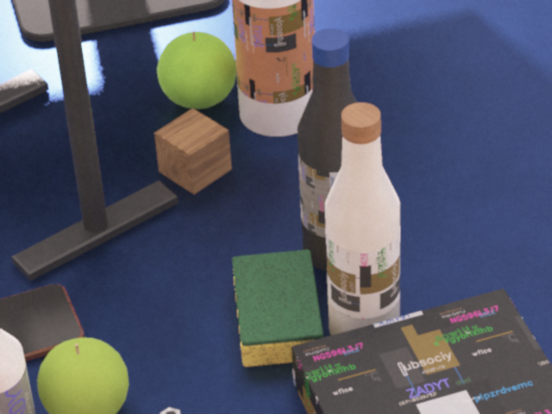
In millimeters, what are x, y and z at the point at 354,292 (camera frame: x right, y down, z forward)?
(64, 70, 1460)

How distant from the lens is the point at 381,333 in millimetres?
1458

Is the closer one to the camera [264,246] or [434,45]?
[264,246]

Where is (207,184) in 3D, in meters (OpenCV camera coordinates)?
(-0.064, -0.021, 1.671)

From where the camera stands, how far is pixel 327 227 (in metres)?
1.44

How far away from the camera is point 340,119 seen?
1.48 m

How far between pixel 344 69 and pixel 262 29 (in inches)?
7.96

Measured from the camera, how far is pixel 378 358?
1437mm

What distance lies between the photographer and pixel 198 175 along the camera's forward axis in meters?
1.66

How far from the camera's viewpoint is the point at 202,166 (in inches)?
65.07

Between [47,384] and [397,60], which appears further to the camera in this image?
[397,60]

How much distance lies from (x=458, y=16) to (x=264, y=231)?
376mm

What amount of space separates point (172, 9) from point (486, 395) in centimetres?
64.6

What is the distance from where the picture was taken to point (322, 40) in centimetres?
144.7

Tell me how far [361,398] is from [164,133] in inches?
14.72

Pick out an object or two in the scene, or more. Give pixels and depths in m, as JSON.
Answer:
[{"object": "bottle", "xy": [362, 228], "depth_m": 1.413}]

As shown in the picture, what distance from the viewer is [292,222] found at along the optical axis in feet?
5.35
